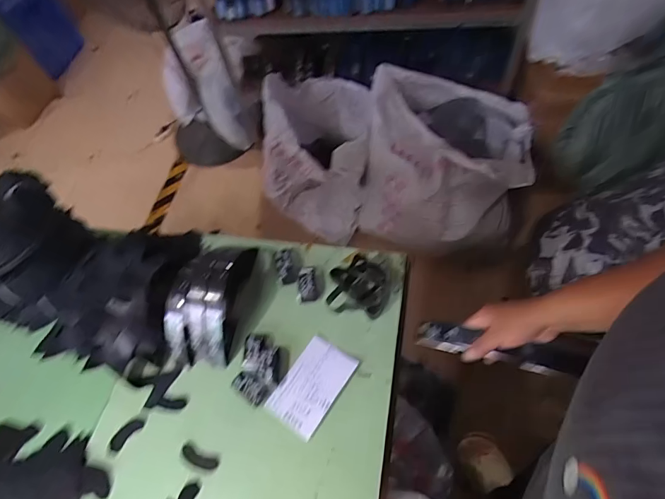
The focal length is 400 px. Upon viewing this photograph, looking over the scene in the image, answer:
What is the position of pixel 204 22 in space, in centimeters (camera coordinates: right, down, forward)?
(-41.8, -74.0, 130.4)

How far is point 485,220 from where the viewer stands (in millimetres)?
1468

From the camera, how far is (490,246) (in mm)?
1491

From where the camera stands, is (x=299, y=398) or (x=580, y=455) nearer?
(x=580, y=455)

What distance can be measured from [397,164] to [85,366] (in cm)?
107.9

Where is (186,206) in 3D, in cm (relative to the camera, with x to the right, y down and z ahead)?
(-72.2, -21.6, 197.9)

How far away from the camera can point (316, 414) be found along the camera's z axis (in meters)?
0.693

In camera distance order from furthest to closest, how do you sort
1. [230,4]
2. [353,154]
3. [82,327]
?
[353,154]
[230,4]
[82,327]

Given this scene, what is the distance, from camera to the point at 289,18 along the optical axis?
121.1 cm

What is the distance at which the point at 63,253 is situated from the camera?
797mm

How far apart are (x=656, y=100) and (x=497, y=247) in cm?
63.6

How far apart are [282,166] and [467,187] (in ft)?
2.211

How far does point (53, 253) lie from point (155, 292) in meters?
0.236

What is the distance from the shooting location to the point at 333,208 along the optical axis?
5.426ft

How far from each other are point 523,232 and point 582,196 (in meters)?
0.231

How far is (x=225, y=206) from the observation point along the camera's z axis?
2.028 meters

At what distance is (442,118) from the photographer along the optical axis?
1393 millimetres

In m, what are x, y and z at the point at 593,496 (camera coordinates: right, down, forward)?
(0.130, 0.123, 0.198)

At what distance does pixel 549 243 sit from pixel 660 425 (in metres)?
1.275

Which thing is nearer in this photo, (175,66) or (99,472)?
(99,472)

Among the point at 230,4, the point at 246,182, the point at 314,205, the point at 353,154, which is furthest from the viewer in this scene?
the point at 246,182

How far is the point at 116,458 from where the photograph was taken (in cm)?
69.6
